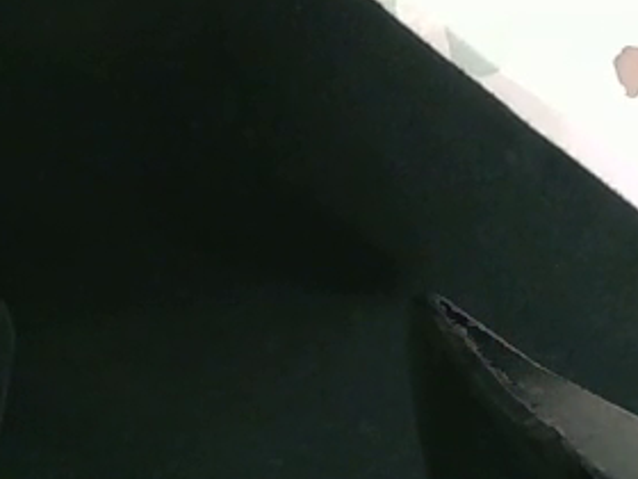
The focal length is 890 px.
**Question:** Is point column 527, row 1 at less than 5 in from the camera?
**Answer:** no

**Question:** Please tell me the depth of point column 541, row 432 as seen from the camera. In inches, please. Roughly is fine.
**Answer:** about 4 in

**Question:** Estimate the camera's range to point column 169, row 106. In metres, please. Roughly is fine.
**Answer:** about 0.14 m

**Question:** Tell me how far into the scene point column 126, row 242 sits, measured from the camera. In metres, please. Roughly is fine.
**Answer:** about 0.15 m

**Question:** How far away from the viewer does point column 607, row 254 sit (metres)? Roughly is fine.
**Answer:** about 0.19 m

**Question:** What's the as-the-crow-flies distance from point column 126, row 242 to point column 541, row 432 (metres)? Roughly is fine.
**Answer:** about 0.08 m

